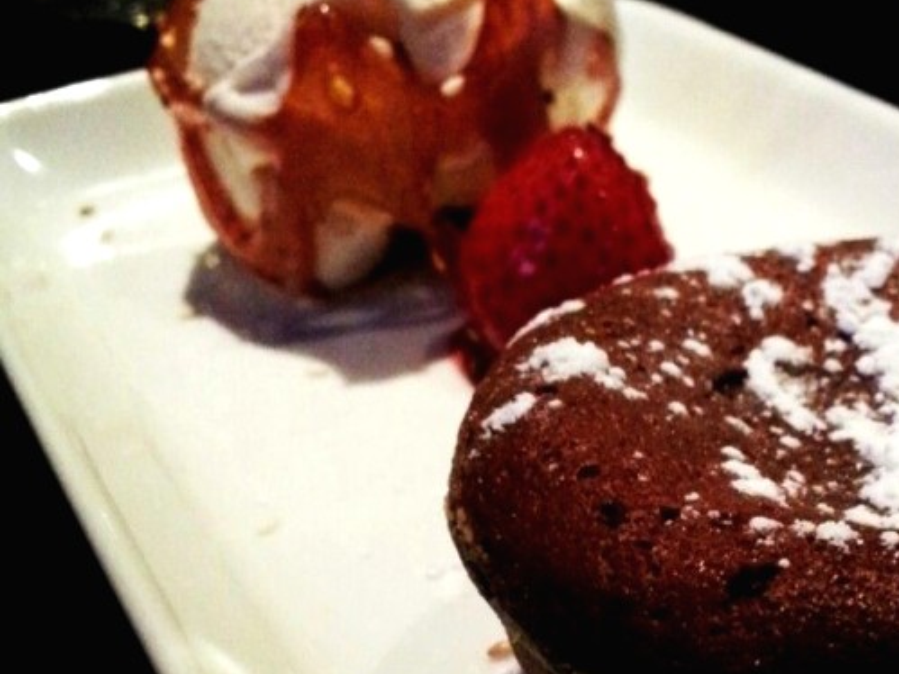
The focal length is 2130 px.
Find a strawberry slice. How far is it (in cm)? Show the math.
Location: (555, 231)
Endpoints: (465, 310), (629, 166)
Apparent span = sqrt((629 - 465)^2 + (310 - 166)^2) = 218 px
True span ≈ 2.8 cm
Depth = focal length * true span / apparent span = 2130 * 2.8 / 218 = 27.4 cm
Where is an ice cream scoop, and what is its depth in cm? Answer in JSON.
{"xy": [381, 53], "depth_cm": 28.2}
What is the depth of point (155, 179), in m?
0.31
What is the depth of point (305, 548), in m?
0.24
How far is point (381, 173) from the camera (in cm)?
29.0
